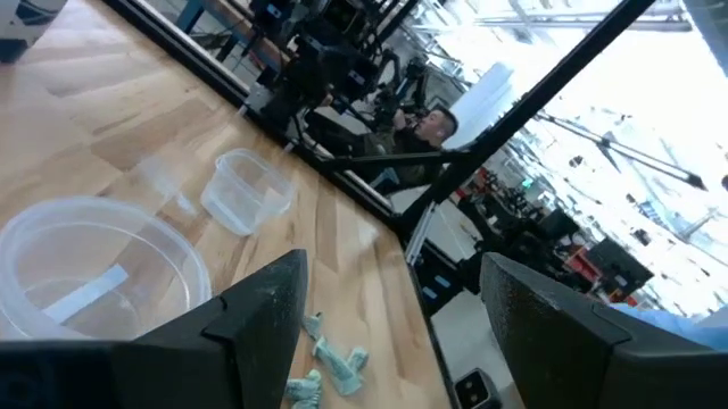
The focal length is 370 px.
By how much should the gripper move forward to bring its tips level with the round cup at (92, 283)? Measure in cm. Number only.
11.3
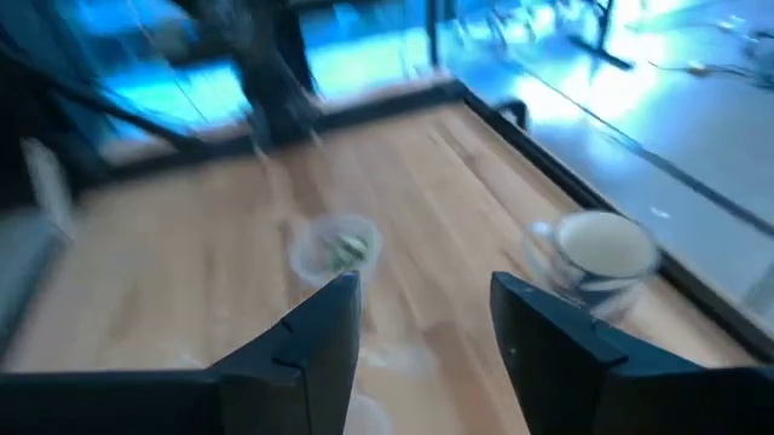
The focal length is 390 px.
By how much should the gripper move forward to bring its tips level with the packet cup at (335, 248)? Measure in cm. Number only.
33.8
